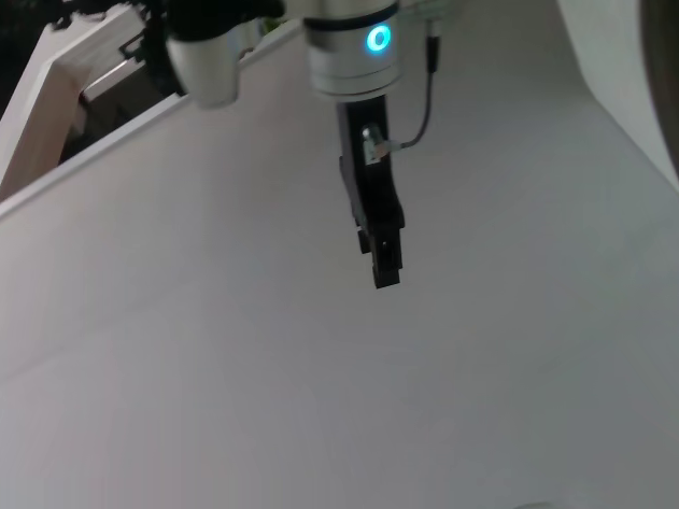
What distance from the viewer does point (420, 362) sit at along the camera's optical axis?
1.271 feet

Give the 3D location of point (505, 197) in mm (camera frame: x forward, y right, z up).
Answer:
(421, 106, 36)

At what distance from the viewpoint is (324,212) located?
1.571ft

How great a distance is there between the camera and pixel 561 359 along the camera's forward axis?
35.4 centimetres

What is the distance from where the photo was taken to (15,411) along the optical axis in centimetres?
50.9

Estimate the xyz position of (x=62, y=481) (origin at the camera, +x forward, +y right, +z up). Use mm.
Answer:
(456, -191, -157)

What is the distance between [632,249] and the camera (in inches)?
14.54

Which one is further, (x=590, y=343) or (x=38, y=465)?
(x=38, y=465)

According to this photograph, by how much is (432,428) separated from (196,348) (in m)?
0.185

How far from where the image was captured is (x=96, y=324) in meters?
0.520

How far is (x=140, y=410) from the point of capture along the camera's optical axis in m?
0.458

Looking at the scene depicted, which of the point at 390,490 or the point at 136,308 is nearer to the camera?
the point at 390,490

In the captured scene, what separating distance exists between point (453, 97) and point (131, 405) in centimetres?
32.1

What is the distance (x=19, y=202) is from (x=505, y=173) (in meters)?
0.488

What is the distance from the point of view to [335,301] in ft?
1.428

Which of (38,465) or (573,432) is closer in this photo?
(573,432)

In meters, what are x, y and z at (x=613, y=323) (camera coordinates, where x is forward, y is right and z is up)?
(0.352, 0.145, -0.037)

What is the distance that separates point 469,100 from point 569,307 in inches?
7.13

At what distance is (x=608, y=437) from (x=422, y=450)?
9.5 cm

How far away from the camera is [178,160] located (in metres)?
0.584

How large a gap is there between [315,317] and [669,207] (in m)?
0.221
